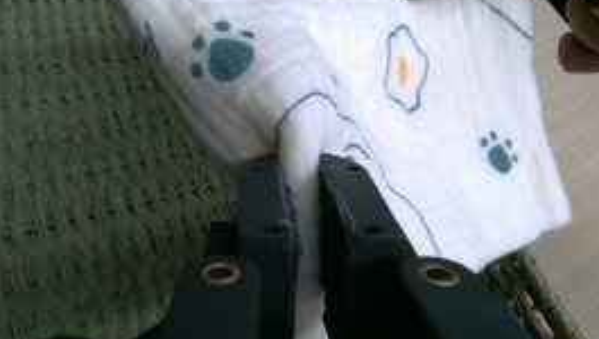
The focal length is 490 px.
farther target (pixel <392, 256>, the cloth @ <365, 39>): The cloth @ <365, 39>
estimated 3D distance, pixel <326, 21> to the cloth @ <365, 39>: 16 millimetres
sensor-to-pixel <326, 21> distance: 160 millimetres
more distant of pixel <57, 215> / pixel <274, 136>: Pixel <57, 215>
true distance pixel <136, 270> to pixel <392, 256>: 200 millimetres
measured depth of pixel <333, 303>: 89 millimetres
excess range of pixel <136, 270> relative to pixel <342, 77>: 93 millimetres
range pixel <342, 77> to pixel <274, 136>: 52 millimetres
